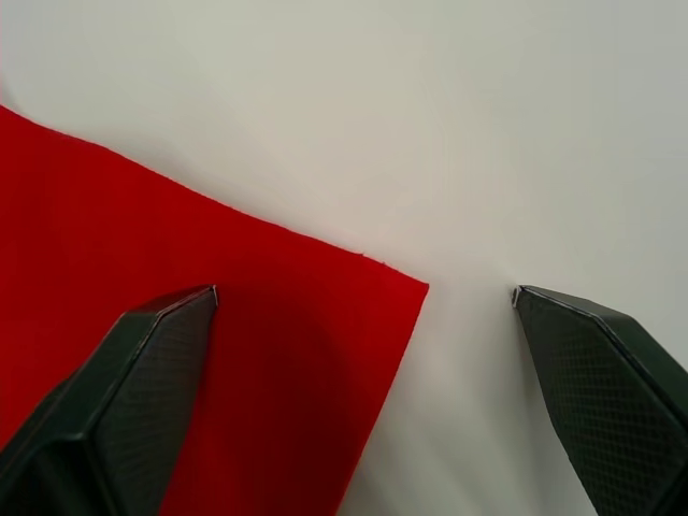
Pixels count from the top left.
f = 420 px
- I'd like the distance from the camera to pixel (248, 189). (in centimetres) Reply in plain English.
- Somewhere near 11.3cm.
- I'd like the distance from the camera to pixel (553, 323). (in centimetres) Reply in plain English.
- Somewhere near 8.5cm.
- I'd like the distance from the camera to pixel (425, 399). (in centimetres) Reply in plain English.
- Somewhere near 10.2cm.
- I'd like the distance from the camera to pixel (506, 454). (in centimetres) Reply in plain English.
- Somewhere near 10.2cm.
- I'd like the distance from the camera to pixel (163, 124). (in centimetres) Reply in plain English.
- Somewhere near 11.7cm.
